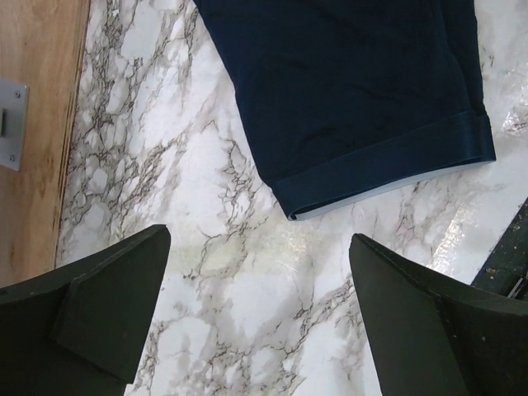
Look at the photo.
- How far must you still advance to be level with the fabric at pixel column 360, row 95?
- Something like 13.6 cm.
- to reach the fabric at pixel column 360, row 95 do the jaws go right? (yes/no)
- yes
